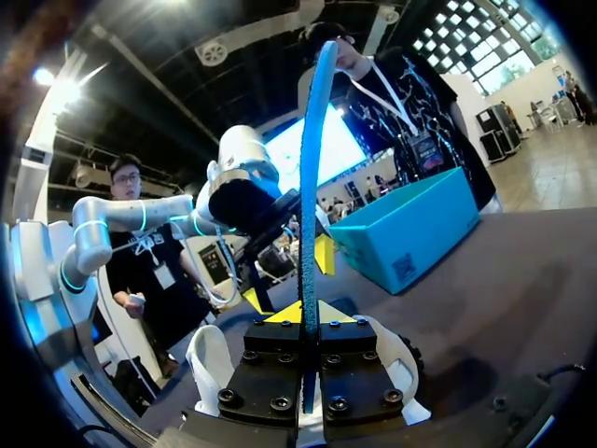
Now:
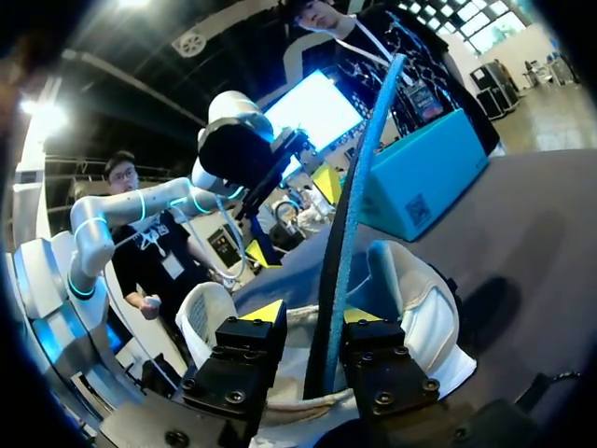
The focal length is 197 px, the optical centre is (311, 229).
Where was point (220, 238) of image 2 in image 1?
[211, 253]
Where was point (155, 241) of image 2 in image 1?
[149, 248]
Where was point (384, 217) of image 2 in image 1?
[372, 268]
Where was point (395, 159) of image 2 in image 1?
[388, 219]
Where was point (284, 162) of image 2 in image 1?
[285, 220]
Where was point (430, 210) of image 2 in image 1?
[416, 267]
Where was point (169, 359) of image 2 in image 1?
[145, 363]
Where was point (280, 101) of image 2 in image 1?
[289, 129]
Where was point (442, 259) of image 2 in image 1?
[419, 317]
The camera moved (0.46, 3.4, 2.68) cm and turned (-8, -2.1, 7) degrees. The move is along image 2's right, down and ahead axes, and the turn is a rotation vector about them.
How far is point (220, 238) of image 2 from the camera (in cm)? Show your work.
Match in image 1: (211, 253)
Lens distortion: too large to triangulate
Estimated depth ≈ 485.2 cm
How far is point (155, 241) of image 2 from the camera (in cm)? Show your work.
Match in image 1: (149, 248)
Lens distortion: too large to triangulate
Estimated depth ≈ 71.0 cm
